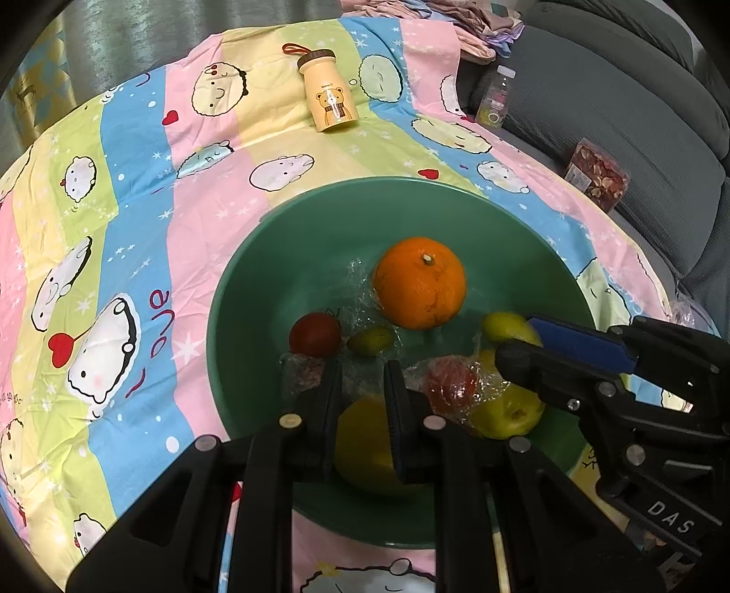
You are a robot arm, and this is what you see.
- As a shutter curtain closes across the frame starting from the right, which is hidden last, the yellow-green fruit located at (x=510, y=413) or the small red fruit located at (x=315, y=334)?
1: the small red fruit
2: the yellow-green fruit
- 1: the small red fruit
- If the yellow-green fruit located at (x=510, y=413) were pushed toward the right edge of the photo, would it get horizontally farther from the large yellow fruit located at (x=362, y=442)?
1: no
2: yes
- 2: yes
